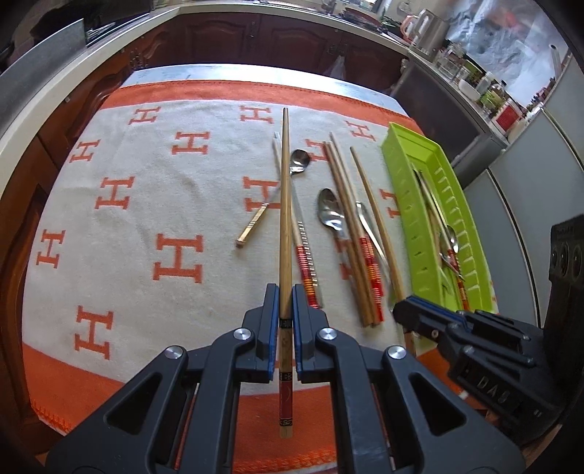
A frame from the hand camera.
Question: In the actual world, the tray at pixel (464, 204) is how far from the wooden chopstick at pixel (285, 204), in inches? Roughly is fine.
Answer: 11 inches.

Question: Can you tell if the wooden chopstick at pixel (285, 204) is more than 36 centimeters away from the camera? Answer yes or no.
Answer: No.

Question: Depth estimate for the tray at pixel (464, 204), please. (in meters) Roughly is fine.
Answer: 0.25 meters.

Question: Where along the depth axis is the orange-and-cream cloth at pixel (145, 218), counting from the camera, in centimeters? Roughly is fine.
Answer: 19 centimeters.

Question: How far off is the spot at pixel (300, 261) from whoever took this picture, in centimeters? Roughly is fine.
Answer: 20 centimeters.

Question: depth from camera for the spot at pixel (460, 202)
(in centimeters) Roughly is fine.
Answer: 26 centimeters.

